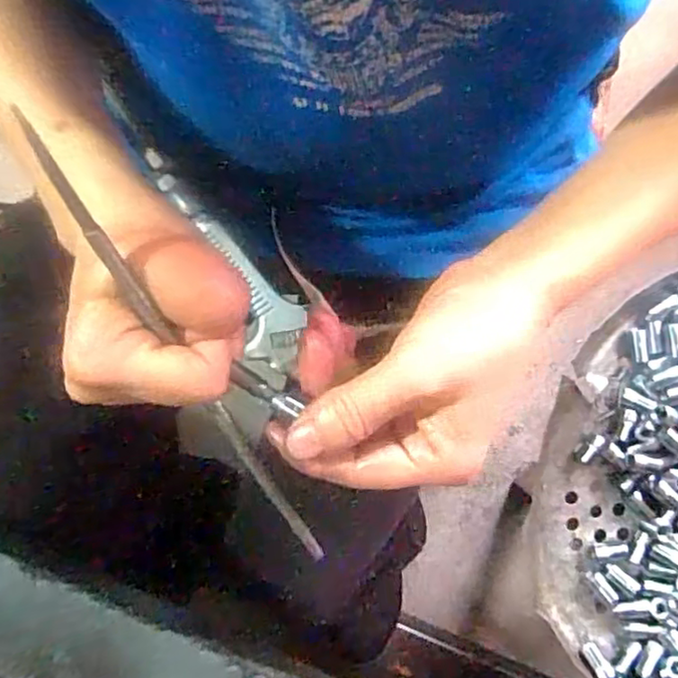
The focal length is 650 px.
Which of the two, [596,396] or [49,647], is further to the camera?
[596,396]

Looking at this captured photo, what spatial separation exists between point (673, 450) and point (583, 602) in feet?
0.460

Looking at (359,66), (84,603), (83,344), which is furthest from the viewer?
(84,603)

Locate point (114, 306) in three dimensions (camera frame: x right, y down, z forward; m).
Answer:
(-0.075, -0.012, 0.237)

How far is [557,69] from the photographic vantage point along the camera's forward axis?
355 millimetres

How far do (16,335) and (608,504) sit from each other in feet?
1.440

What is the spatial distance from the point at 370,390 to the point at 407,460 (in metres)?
0.034

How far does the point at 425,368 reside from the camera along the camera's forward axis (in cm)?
23.4

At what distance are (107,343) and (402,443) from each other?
0.368 feet

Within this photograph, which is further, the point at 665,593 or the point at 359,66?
the point at 665,593

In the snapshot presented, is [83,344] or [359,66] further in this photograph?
[359,66]

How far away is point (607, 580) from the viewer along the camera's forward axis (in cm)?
49.8

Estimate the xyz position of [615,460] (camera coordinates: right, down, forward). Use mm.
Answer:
(221, 95, 491)

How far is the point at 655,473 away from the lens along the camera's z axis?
485 mm

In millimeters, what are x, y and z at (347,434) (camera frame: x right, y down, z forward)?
(5, 34, 240)

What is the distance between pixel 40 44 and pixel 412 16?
0.171 metres

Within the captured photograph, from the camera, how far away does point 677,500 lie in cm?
48.2

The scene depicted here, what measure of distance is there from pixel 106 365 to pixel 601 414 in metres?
0.389

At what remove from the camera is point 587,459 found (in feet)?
1.609

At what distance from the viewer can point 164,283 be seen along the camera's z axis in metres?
0.237

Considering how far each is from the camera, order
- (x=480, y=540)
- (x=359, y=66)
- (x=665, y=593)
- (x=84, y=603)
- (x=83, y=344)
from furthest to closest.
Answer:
(x=480, y=540) > (x=665, y=593) > (x=84, y=603) > (x=359, y=66) > (x=83, y=344)

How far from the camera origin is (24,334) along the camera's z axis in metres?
0.423

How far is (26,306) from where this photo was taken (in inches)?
16.74
